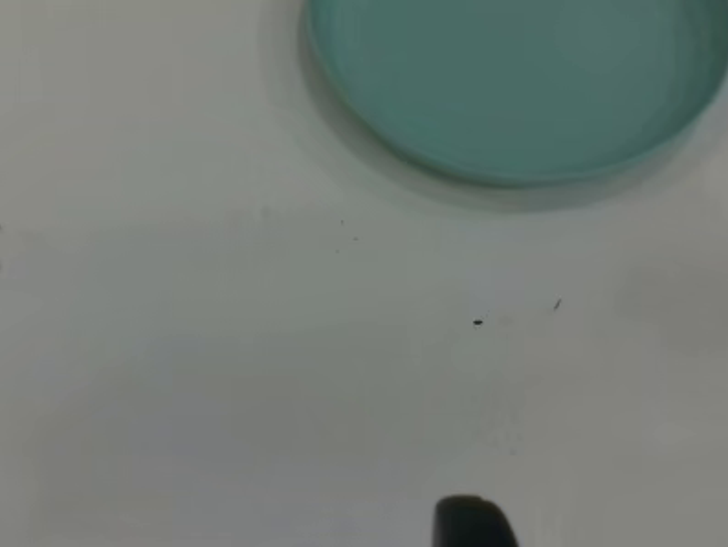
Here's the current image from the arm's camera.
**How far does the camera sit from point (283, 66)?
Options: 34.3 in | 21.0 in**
21.0 in

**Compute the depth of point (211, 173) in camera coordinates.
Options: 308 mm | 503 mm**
503 mm

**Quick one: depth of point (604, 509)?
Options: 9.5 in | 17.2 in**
17.2 in

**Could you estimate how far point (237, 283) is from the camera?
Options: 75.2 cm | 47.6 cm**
47.6 cm

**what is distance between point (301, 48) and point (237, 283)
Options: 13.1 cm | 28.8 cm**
13.1 cm

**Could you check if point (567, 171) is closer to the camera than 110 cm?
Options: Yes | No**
Yes

